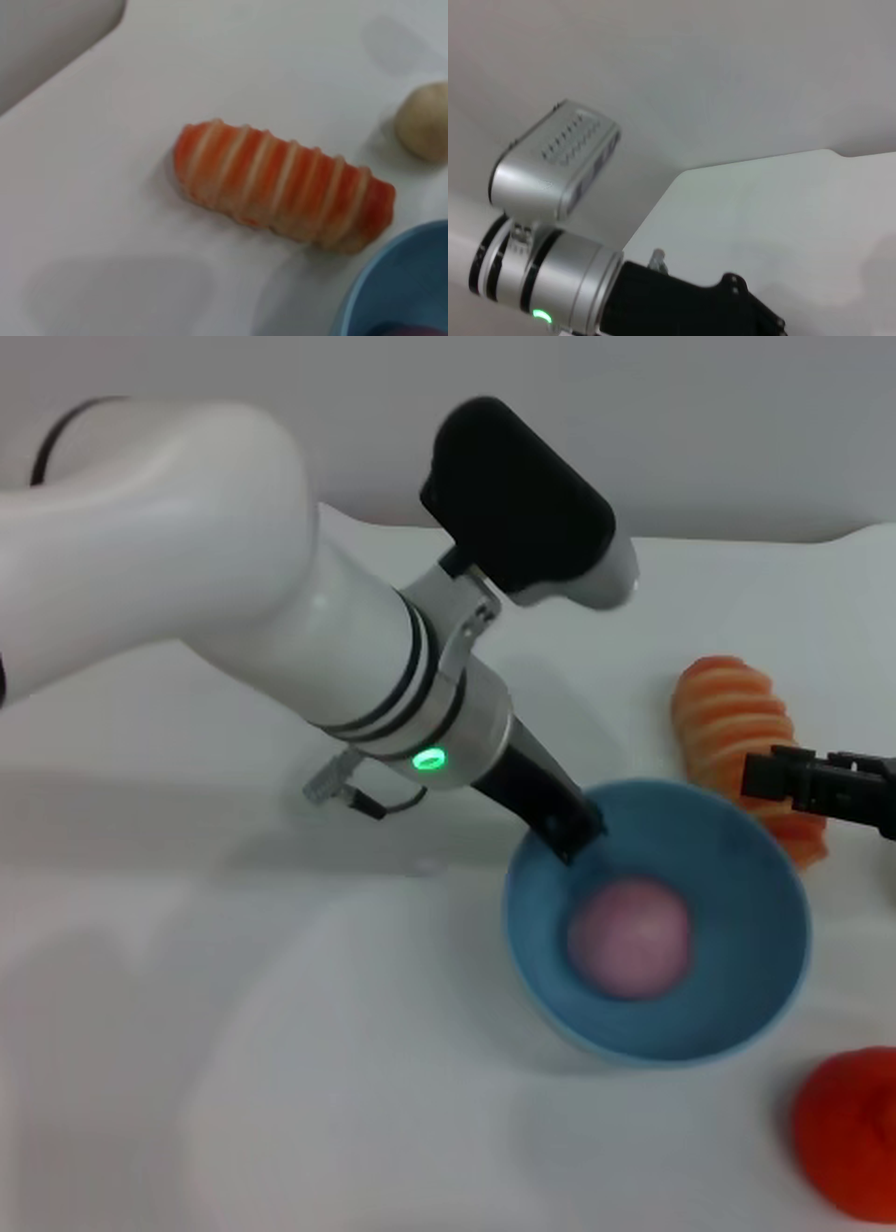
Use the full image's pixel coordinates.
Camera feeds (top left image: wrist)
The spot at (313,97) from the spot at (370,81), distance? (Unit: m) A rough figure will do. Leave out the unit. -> 0.05
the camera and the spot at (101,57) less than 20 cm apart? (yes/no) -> no
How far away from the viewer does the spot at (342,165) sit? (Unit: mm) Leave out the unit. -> 261
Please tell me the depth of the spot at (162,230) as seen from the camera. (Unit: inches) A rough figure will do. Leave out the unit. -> 11
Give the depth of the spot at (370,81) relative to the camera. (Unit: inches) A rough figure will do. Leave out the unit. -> 14
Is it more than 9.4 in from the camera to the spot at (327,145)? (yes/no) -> yes
